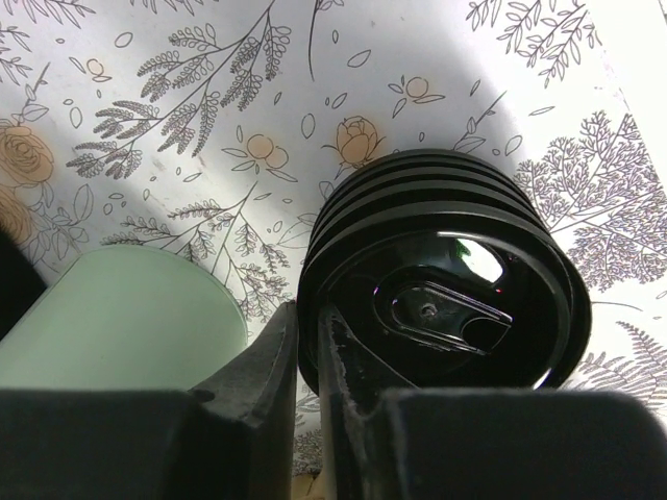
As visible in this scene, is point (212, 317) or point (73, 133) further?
point (212, 317)

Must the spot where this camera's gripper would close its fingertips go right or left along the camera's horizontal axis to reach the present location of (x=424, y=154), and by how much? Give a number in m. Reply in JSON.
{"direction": "right", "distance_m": 0.042}

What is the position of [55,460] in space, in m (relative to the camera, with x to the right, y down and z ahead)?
(-0.019, 0.014, 0.029)

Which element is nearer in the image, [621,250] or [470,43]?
[470,43]

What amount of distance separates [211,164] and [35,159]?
0.253 ft

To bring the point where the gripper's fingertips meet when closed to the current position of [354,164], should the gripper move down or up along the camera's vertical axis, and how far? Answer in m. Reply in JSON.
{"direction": "up", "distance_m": 0.055}

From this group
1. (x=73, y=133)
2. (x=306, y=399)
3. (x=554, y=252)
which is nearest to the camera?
(x=554, y=252)

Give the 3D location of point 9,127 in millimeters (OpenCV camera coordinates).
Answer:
(-134, -51, 178)

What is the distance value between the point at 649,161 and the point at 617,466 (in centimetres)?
18.6

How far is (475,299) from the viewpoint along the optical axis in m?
0.153

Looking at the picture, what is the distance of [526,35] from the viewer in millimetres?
154

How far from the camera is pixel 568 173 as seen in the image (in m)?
0.182

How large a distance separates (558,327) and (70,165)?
0.197 m

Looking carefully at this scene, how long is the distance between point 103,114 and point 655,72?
0.202 m

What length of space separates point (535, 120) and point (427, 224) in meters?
0.076

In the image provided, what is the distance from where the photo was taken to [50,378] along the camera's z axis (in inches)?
5.68

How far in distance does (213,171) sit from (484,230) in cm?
11.3

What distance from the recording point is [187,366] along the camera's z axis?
17.9 cm

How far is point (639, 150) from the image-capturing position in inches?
6.92

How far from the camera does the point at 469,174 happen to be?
15.4cm

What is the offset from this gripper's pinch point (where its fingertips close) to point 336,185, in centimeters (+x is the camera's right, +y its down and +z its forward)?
(0.9, -4.7, 3.9)

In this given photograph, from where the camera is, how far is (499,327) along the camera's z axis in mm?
158

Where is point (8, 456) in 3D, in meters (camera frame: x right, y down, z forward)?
(-0.022, 0.014, 0.029)

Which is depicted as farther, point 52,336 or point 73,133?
point 73,133

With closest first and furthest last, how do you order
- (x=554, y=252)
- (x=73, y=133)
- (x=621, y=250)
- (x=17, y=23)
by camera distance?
(x=554, y=252) → (x=17, y=23) → (x=73, y=133) → (x=621, y=250)

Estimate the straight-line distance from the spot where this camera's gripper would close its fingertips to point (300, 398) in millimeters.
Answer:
141

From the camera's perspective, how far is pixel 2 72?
16.6 cm
